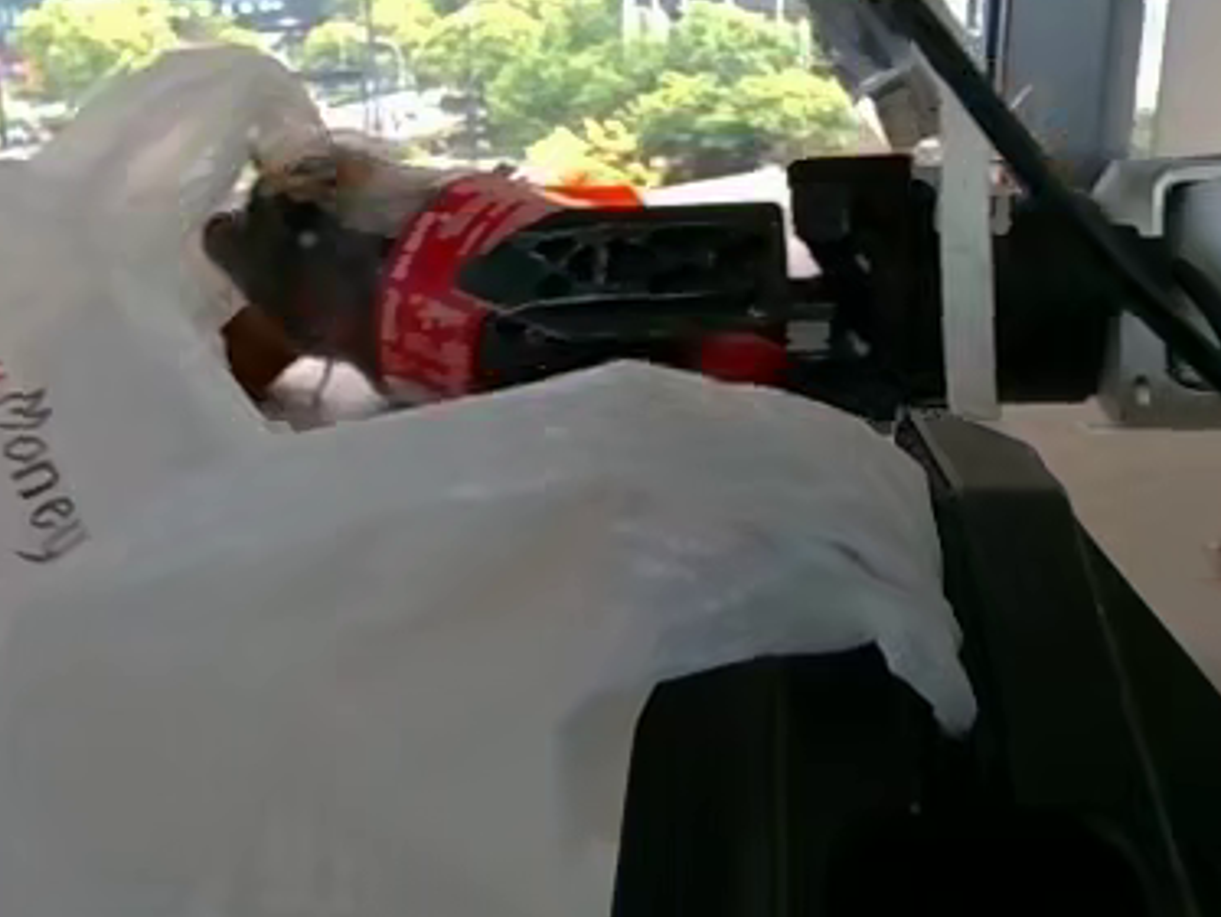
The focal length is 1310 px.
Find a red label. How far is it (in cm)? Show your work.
Location: (432, 321)
Edges: (402, 390), (499, 176)
Size in the image = √((499 - 402)² + (390 - 176)²) = 235 px
Actual size ≈ 5.4 cm
Distance from the camera = focal length × actual size / size in the image = 1310 × 5.4 / 235 = 30.1 cm
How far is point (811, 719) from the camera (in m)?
0.064
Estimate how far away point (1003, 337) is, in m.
0.267
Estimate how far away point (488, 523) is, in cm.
7.9
